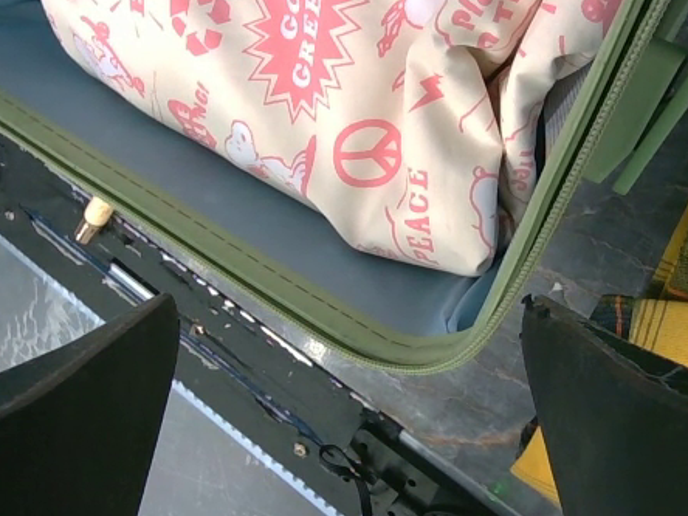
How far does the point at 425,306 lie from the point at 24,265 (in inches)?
19.22

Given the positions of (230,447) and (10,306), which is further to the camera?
(10,306)

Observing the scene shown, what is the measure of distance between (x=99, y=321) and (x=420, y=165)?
0.43 metres

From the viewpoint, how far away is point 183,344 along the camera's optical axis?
501 millimetres

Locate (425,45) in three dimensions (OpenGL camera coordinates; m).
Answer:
(0.027, 0.071, -0.200)

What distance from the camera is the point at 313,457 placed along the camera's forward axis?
46.3 centimetres

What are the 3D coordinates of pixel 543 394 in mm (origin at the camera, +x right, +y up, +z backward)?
(44, -30, -133)

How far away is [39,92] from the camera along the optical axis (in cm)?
33.6

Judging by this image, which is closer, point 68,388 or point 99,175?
point 68,388

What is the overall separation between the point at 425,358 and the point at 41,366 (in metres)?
0.15

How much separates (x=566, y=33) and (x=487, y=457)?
0.936 ft

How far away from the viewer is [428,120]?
0.22 metres

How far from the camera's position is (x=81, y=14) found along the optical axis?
0.30 m

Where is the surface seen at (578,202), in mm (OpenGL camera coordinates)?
(114, 27, -291)

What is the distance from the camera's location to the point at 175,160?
1.007 ft

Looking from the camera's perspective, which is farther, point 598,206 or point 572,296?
point 572,296

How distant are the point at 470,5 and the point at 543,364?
11.2 centimetres

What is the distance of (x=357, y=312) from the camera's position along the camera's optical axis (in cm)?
25.2

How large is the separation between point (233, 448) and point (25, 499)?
0.46m

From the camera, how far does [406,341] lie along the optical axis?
0.24 meters

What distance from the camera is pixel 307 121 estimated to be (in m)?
0.26

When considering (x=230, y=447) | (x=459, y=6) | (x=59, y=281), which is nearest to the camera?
(x=459, y=6)

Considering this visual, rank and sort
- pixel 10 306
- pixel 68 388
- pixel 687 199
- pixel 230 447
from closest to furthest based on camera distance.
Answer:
1. pixel 68 388
2. pixel 687 199
3. pixel 230 447
4. pixel 10 306
